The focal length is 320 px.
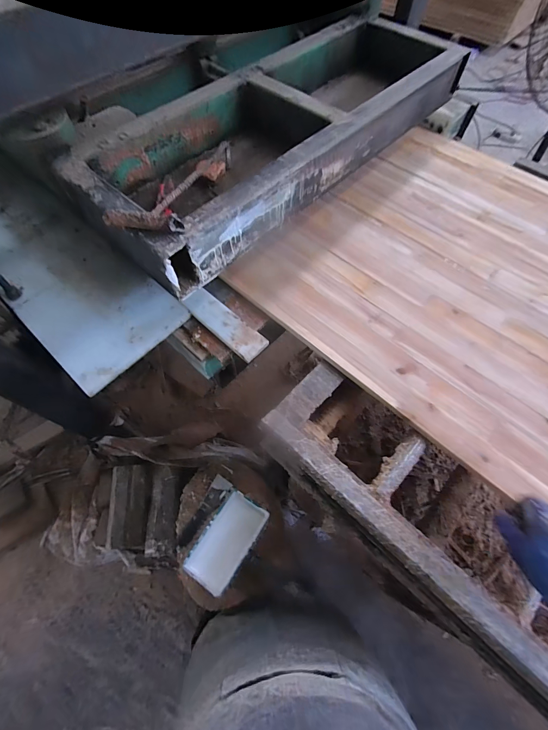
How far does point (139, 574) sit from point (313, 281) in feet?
3.96

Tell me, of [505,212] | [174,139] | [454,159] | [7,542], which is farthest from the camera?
[7,542]

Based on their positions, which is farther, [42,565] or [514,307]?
[42,565]

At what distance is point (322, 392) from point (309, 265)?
1.022 feet

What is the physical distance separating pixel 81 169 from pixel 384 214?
696mm

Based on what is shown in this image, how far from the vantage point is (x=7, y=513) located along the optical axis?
4.296 feet

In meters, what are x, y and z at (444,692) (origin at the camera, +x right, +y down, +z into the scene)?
(0.563, 1.082, 1.068)

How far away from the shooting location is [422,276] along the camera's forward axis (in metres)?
0.74

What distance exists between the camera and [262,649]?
0.51 meters

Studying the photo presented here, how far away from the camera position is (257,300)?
69.8 cm

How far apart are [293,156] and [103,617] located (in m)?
1.53

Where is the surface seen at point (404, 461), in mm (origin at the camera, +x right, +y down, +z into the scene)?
(228, 169, 562)

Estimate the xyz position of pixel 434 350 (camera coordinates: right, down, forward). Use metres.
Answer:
(0.320, -0.029, 0.646)

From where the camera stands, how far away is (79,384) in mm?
608

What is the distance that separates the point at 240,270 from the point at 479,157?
909 mm

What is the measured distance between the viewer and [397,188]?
0.91m

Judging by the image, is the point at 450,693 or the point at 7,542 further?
the point at 7,542

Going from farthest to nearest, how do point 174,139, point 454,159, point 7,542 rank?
point 7,542 > point 454,159 > point 174,139

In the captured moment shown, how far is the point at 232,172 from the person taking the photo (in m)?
0.75

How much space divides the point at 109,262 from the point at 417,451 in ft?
2.51

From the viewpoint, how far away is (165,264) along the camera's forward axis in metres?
0.50

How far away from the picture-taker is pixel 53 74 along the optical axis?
0.48m

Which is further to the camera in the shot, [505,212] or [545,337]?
[505,212]
